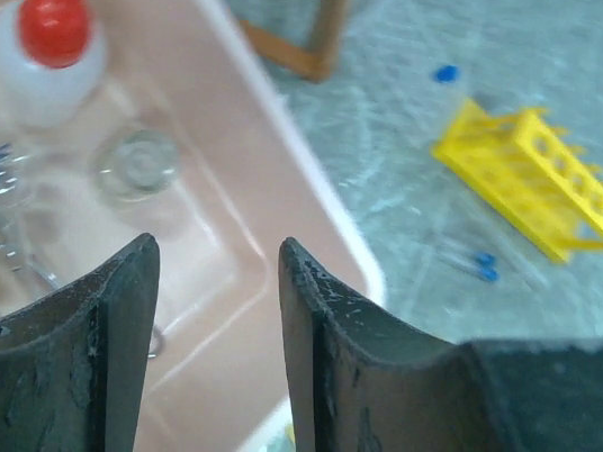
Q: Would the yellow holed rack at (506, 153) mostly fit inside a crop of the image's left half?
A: No.
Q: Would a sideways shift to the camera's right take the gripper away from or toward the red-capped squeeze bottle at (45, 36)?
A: Away from.
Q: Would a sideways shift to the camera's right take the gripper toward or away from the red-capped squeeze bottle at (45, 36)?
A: Away from.
